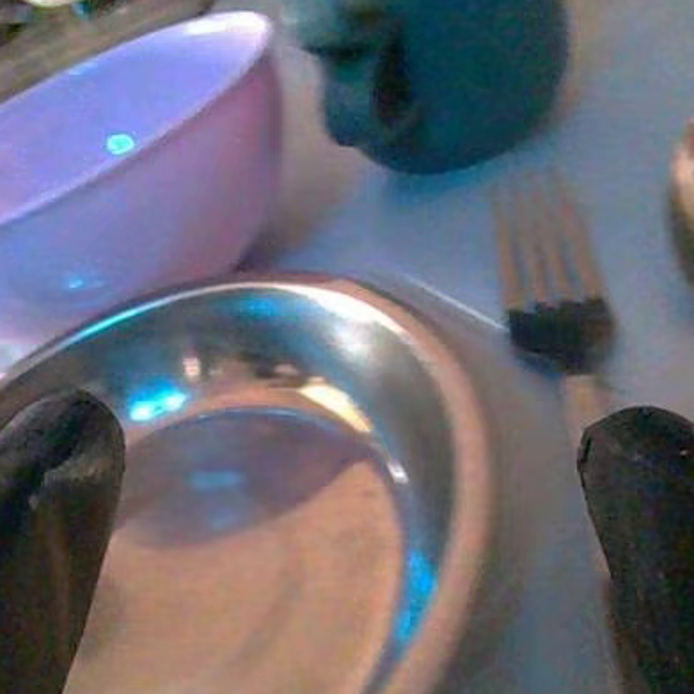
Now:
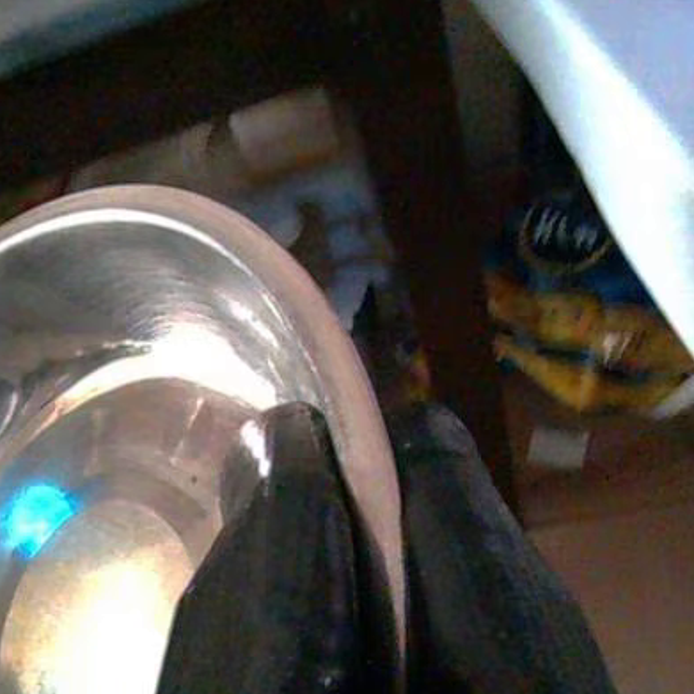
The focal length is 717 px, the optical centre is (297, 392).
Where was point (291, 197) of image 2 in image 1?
hidden
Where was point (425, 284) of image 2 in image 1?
hidden
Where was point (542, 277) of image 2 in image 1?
hidden
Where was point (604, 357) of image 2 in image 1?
hidden
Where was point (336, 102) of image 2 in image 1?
hidden
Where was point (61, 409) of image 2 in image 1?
out of view
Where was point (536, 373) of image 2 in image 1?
hidden
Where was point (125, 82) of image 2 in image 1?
out of view
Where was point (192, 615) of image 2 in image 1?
on the gripper
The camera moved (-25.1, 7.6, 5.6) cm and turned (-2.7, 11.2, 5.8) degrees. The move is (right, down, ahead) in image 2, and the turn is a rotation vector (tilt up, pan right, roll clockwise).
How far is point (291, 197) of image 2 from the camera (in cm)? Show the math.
Same point in image 1: hidden, so can't triangulate
Depth ≈ 86.3 cm
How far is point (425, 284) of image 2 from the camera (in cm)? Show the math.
Same point in image 1: hidden, so can't triangulate
Depth ≈ 50.7 cm
